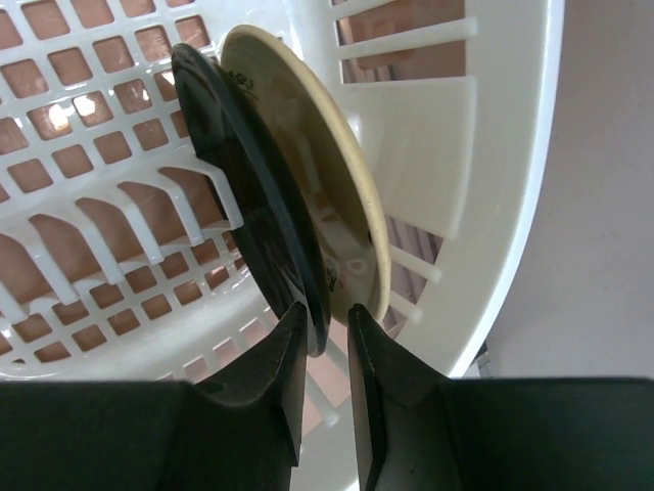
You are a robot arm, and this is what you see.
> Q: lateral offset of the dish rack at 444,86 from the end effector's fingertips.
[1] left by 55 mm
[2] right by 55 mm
[2] right by 55 mm
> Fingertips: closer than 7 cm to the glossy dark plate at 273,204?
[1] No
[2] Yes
[2] Yes
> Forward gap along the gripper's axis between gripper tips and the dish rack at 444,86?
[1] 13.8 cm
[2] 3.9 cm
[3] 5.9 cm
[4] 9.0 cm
[4] 9.0 cm
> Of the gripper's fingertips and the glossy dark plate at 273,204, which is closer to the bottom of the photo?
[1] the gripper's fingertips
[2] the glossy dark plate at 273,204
[1] the gripper's fingertips
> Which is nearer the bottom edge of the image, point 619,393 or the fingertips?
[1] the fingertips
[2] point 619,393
[2] point 619,393
